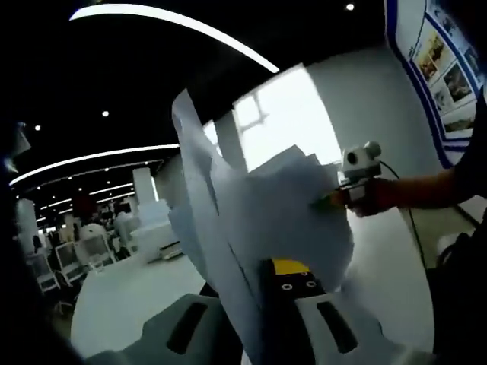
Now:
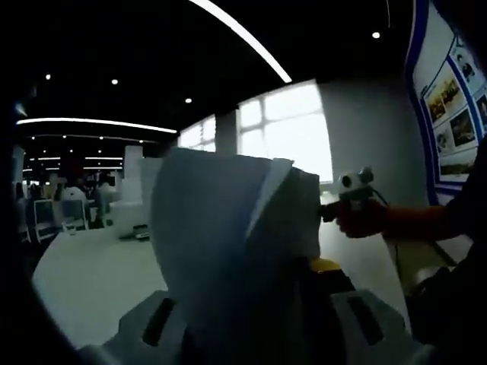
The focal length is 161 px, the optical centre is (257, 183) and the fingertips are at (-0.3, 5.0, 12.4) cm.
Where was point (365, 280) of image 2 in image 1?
[383, 261]
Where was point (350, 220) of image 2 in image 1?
[359, 198]
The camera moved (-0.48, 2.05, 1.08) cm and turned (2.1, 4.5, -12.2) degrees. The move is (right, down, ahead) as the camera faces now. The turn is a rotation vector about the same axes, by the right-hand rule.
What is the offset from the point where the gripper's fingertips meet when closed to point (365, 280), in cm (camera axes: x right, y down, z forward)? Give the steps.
In image 1: (383, 261)
Lens distortion: too large to triangulate
Estimated depth ≈ 21.1 cm
Right of the camera ≈ 20.6 cm
Down from the camera ≈ 18.6 cm
Offset = (right, down, depth) − fingertips = (20.6, 18.6, 21.1) − (-0.3, 5.0, 12.4) = (20.9, 13.6, 8.7) cm
If I closed now, would that point be between the fingertips? no
